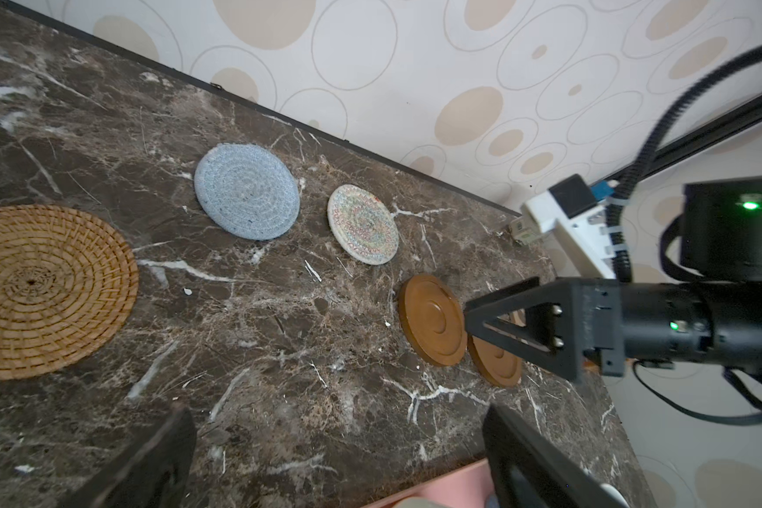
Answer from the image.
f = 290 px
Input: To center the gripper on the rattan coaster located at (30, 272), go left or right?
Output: left
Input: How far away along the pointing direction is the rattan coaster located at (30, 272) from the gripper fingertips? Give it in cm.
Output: 10.4 cm
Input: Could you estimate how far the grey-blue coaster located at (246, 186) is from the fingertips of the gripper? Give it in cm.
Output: 25.1 cm
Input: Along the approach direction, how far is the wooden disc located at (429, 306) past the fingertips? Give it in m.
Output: 0.245 m
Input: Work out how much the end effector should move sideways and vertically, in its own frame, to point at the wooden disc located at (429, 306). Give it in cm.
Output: right: 11.7 cm and down: 13.3 cm
